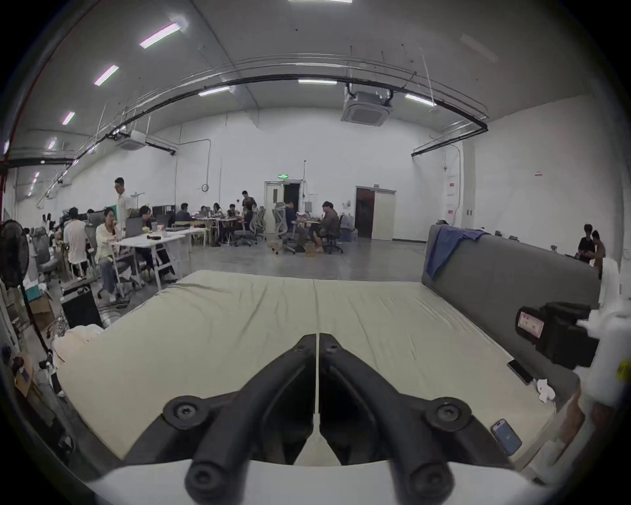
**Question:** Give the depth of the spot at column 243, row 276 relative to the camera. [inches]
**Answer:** 55.9 inches

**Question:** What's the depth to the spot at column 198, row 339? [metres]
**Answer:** 0.651 metres

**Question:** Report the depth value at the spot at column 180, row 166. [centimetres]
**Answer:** 643.2 centimetres

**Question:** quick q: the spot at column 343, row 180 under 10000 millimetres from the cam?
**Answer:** Yep

